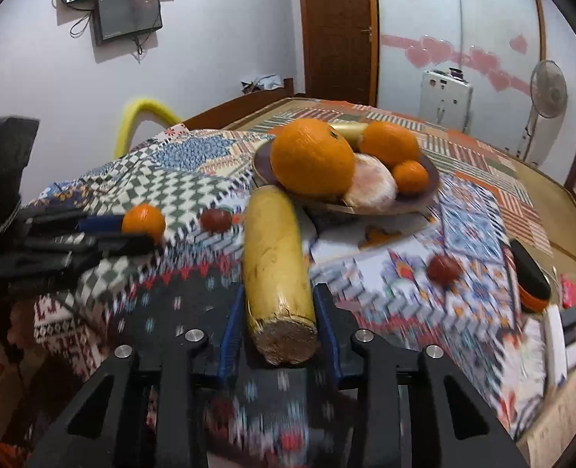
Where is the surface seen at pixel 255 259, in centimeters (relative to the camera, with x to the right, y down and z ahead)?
(-1.7, 1.3, 12.2)

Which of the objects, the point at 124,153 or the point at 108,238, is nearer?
the point at 108,238

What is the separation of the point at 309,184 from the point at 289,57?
281.8 cm

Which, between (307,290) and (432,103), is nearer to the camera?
(307,290)

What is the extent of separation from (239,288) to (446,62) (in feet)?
7.15

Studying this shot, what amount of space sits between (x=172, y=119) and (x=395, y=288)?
155.4cm

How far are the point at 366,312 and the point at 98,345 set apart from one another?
0.913 ft

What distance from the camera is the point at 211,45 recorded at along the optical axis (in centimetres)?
127.3

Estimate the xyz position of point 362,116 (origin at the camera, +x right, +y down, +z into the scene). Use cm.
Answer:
(36.0, -55.4, 99.9)

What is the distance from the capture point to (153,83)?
1.04m

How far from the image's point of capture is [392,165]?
0.20 meters

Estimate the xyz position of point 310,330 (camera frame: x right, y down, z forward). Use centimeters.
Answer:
(1.0, 4.1, 9.8)

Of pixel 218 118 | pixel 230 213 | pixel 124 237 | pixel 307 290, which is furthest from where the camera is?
pixel 218 118

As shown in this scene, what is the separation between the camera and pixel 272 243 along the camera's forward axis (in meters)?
0.13

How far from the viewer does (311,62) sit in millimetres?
2271

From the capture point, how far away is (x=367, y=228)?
18.8 centimetres

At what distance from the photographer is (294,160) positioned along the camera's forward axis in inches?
6.25

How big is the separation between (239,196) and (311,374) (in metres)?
0.17

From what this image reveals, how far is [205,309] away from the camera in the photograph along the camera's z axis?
13.6 centimetres

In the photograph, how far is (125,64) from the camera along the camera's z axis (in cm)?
82.0

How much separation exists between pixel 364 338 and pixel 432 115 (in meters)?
1.81

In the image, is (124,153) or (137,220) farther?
(124,153)

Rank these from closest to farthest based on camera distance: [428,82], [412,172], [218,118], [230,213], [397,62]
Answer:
[412,172], [230,213], [218,118], [428,82], [397,62]
